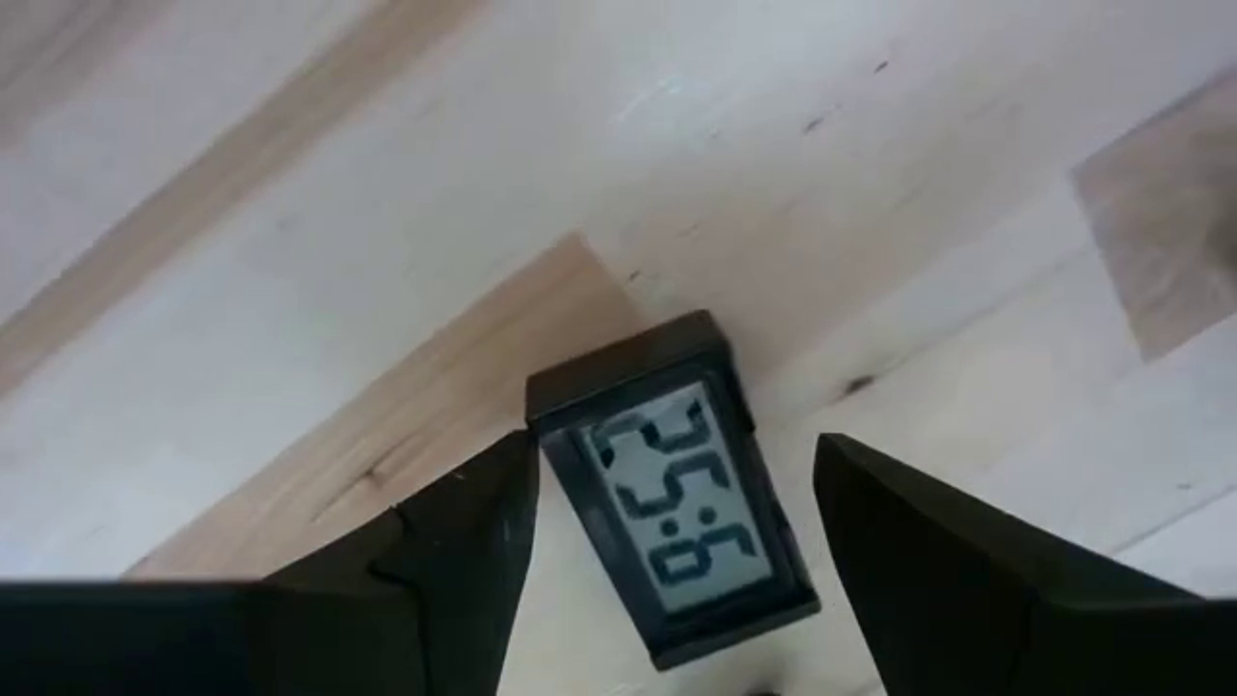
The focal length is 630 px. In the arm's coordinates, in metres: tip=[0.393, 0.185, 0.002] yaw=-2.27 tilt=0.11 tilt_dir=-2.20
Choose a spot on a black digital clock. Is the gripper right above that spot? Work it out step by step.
Black digital clock: at (642, 426)
Spot straight below the gripper: (680, 458)
Offset right in the image ≈ -0.008 m
Offset up in the image ≈ 0.010 m
Image right, in the arm's axes = (cos(yaw), sin(yaw)) = (cos(-2.27), sin(-2.27)) = (-0.644, -0.765)
Image up, in the arm's axes = (-sin(yaw), cos(yaw)) = (0.765, -0.644)
Move = offset right × image right + offset up × image up = -0.008 × (-0.644, -0.765) + 0.010 × (0.765, -0.644) = (0.013, 0.000) m
Goal = tip + move = (0.393, 0.185) + (0.013, 0.000) = (0.406, 0.185) m
Length of the move = √(0.013² + 0.000²) = 0.013 m
Lined up (within 0.02 m)? 0.013 < 0.02, so yes
